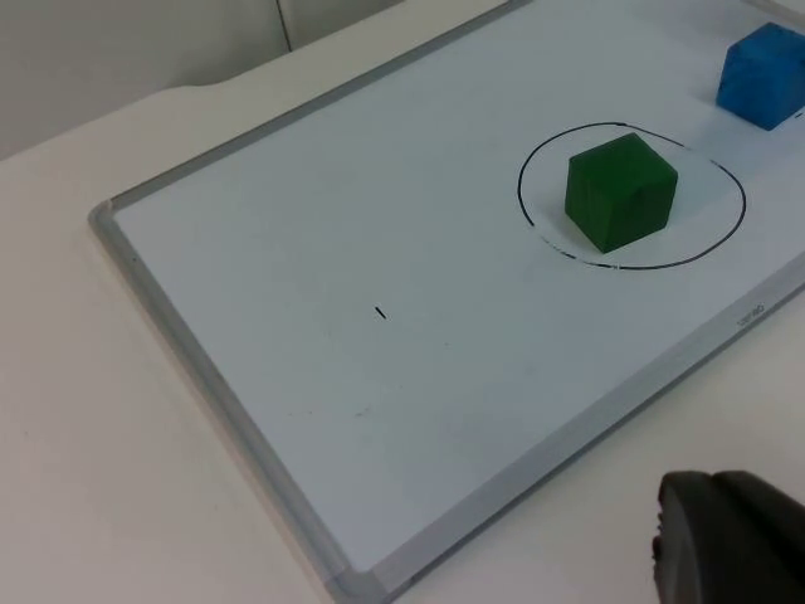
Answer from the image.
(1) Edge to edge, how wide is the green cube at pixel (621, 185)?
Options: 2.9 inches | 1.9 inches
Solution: 2.9 inches
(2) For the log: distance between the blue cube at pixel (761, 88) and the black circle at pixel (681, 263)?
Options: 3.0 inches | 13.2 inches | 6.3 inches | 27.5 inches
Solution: 6.3 inches
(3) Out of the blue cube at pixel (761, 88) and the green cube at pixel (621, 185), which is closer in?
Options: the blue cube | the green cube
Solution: the green cube
